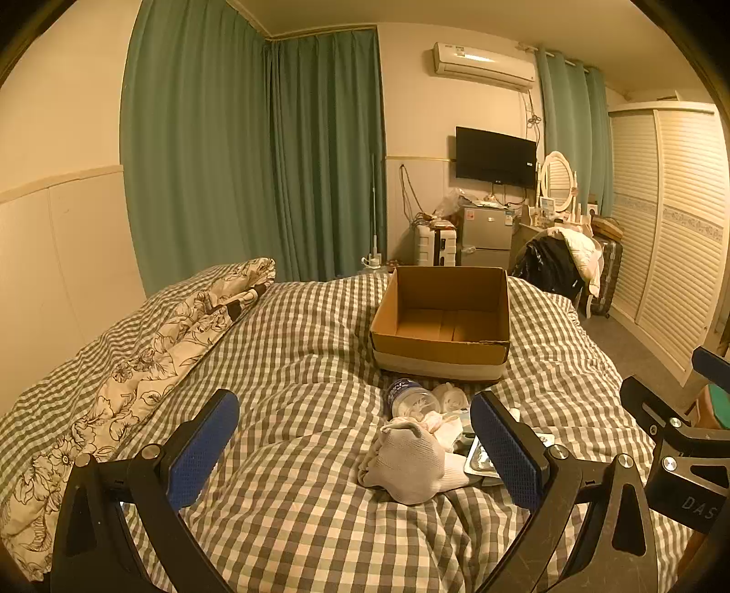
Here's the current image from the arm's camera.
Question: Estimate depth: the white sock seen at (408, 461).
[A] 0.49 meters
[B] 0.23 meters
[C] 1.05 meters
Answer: B

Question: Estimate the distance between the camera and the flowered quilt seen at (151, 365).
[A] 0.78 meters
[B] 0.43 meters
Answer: B

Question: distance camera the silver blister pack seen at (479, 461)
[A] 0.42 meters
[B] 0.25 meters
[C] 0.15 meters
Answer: B

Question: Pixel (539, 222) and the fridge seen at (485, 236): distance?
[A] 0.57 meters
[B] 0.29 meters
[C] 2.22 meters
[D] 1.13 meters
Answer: A

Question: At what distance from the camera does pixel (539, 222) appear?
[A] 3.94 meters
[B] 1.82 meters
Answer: B

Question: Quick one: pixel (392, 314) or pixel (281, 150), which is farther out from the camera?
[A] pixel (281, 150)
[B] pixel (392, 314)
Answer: A

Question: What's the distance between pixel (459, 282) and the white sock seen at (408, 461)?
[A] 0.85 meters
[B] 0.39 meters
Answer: B

